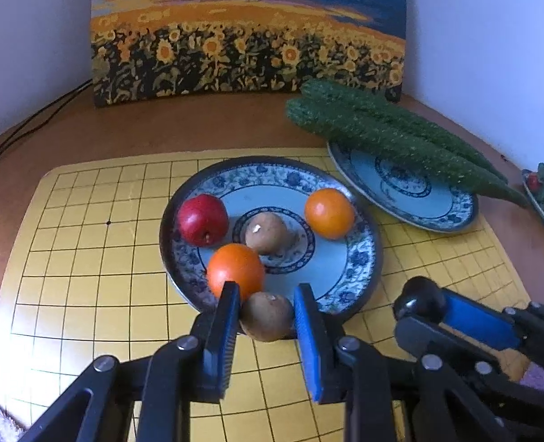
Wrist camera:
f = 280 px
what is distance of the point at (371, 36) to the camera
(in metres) Approximately 0.350 m.
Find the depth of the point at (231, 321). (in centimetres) Approximately 9.3 cm.
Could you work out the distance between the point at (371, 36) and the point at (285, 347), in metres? Approximately 0.449 m.
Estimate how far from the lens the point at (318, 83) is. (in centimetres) Approximately 26.5 cm.
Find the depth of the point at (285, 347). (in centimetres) Approximately 14.4 cm.
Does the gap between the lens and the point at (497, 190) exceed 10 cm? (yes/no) Yes.
